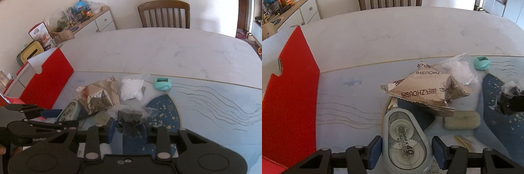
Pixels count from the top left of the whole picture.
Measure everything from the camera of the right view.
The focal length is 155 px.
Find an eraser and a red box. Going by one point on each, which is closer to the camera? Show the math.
Eraser: pixel (462, 122), depth ≈ 19.3 cm
Red box: pixel (290, 93), depth ≈ 14.7 cm
Comparison: 14.7 < 19.3
Closer: red box
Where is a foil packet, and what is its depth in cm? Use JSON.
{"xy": [425, 90], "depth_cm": 18.3}
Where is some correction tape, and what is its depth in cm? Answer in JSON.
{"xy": [406, 142], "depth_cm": 14.5}
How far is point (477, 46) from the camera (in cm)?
32.6
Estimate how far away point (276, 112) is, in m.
0.11
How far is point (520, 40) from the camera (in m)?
0.38
